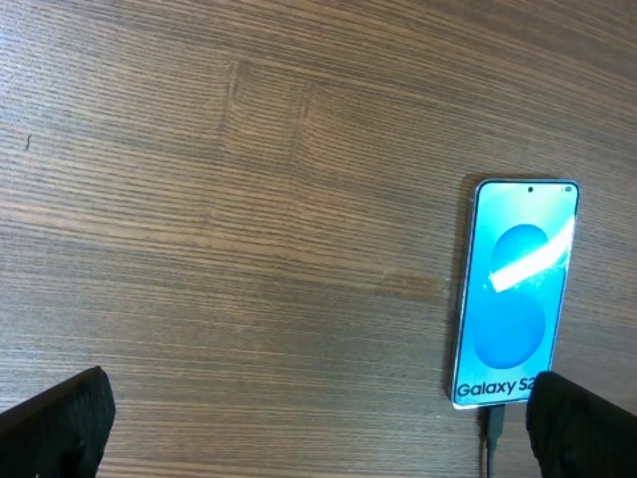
The forward distance from the fingertips along the gripper's axis to the phone seen at (x=526, y=207) is 163 mm.
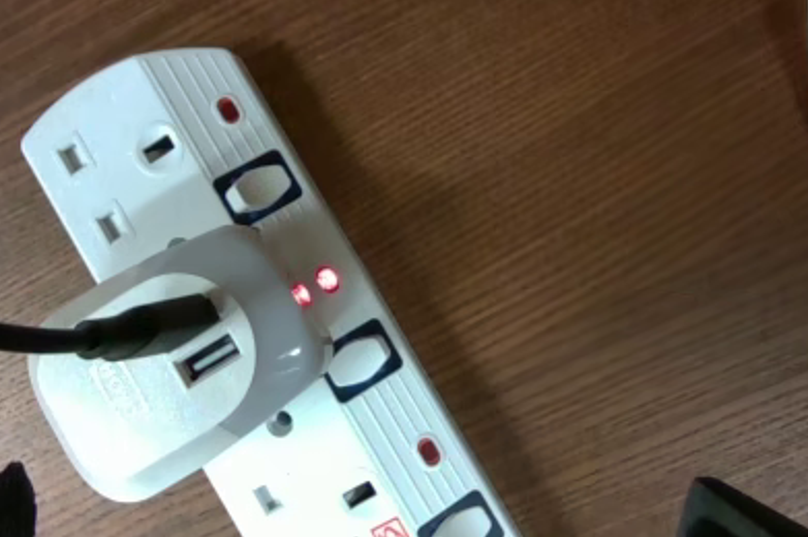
The forward distance from the fingertips along the gripper's axis to the power strip seen at (x=360, y=502) is 64 mm.
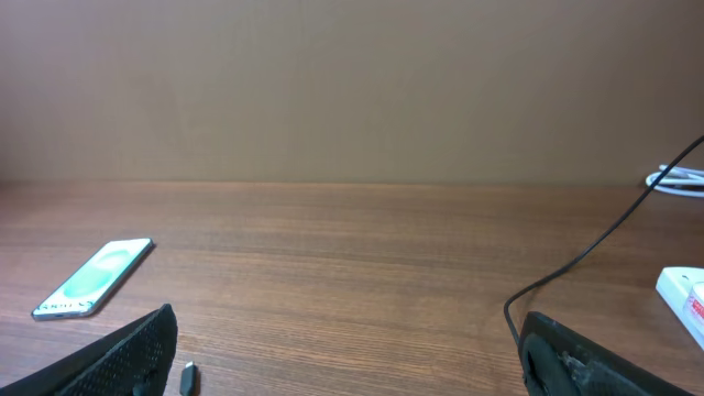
The forward distance from the fingertips along the gripper's axis to the phone seen at (x=79, y=296) is 243 mm.
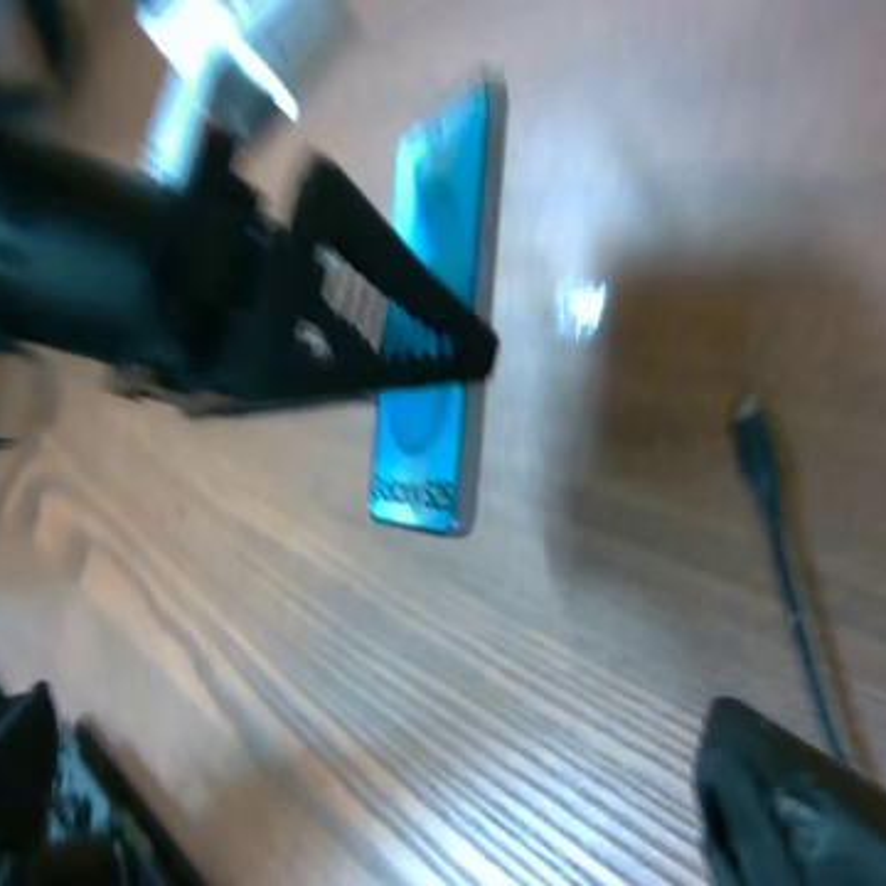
The forward distance from the fingertips along the gripper's axis to the phone seen at (x=454, y=143) is 200 mm.
